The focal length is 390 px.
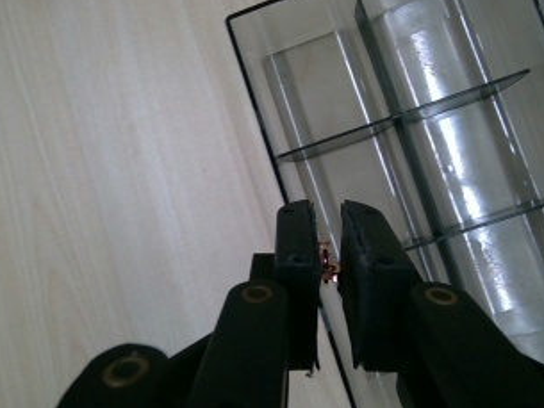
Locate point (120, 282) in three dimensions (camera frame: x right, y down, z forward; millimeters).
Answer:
(-84, 44, 219)

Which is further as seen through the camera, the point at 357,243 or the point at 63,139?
the point at 63,139

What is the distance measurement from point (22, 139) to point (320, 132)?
17.4 centimetres

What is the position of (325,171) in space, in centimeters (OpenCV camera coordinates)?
(2.8, -1.7, 20.4)

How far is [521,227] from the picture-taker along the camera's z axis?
0.613 feet

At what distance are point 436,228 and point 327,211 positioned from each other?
56 mm

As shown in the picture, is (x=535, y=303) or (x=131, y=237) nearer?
(x=535, y=303)

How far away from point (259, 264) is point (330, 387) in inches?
5.57

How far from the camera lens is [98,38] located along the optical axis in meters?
0.227

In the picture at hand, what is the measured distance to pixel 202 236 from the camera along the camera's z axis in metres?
0.212

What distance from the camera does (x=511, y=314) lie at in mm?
187

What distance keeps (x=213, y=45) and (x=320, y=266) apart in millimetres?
176

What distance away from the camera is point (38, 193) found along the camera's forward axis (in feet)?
0.750

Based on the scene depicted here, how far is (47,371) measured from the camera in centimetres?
22.3

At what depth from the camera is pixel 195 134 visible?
21.6cm

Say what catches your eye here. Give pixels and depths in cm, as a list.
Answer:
- tray (478,168): 19.1 cm

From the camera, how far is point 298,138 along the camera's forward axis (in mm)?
206
